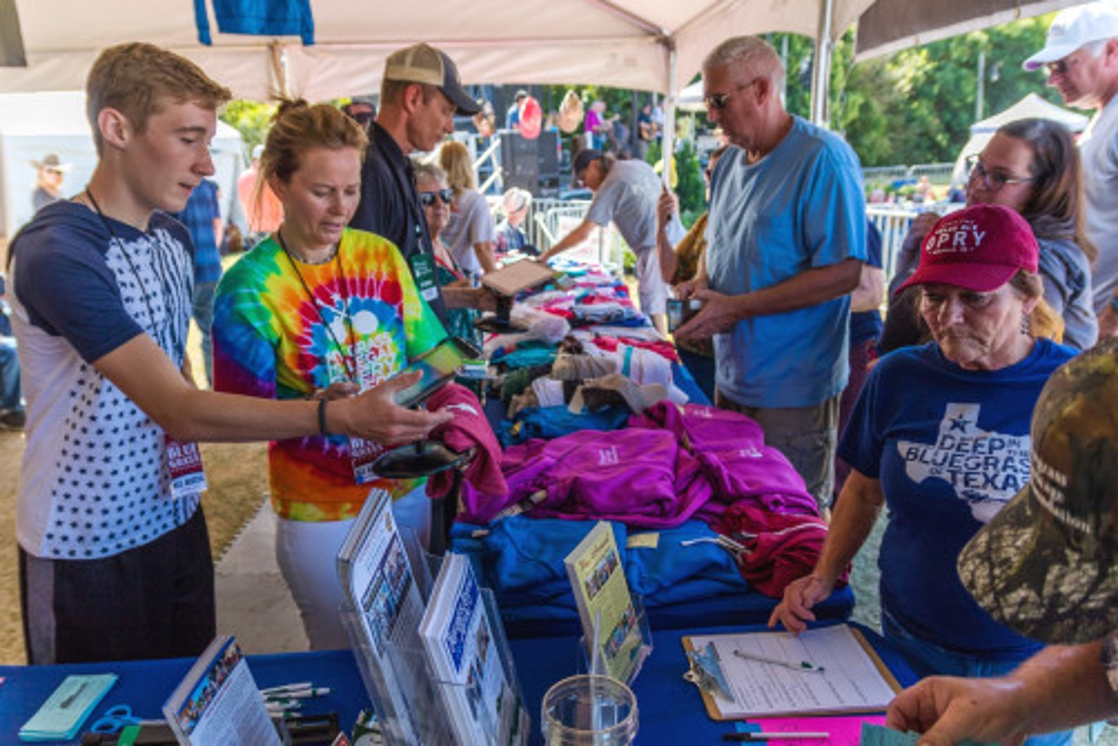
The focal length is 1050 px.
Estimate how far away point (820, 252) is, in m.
2.351
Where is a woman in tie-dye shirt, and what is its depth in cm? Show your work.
Location: (317, 344)
Edge pixels: (317, 108), (317, 646)
Size in pixels = 646 - 108 = 538 px
True size ≈ 90.5 cm
Depth = focal length * true size / size in pixels = 1050 * 90.5 / 538 = 176.6 cm
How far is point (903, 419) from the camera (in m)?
1.593
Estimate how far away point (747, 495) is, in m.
1.850
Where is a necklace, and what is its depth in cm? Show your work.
Location: (337, 299)
Edge pixels: (277, 230), (357, 381)
Size in pixels = sqrt((357 - 277)^2 + (381 - 230)^2) = 171 px
True size ≈ 29.0 cm
Depth = focal length * true size / size in pixels = 1050 * 29.0 / 171 = 178.1 cm
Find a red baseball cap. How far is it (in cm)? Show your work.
Location: (976, 250)
Edge pixels: (898, 288), (1034, 237)
Size in pixels = sqrt((1034 - 898)^2 + (288 - 237)^2) = 145 px
True size ≈ 21.3 cm
Depth = focal length * true size / size in pixels = 1050 * 21.3 / 145 = 154.2 cm
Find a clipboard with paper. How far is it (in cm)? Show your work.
Location: (793, 673)
Edge pixels: (693, 669), (896, 680)
Size in pixels = sqrt((896 - 693)^2 + (680 - 669)^2) = 203 px
True size ≈ 27.7 cm
Depth = focal length * true size / size in pixels = 1050 * 27.7 / 203 = 143.3 cm
